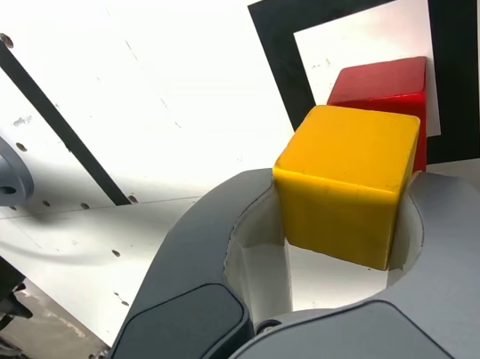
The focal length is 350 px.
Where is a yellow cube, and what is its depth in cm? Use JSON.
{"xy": [347, 181], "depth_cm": 9.8}
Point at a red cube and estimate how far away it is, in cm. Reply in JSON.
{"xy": [385, 88], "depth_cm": 14.4}
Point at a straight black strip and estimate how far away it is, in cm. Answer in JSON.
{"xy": [62, 128], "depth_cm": 26.3}
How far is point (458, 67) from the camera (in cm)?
16.0
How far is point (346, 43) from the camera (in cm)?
16.7
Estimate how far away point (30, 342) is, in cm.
377.7
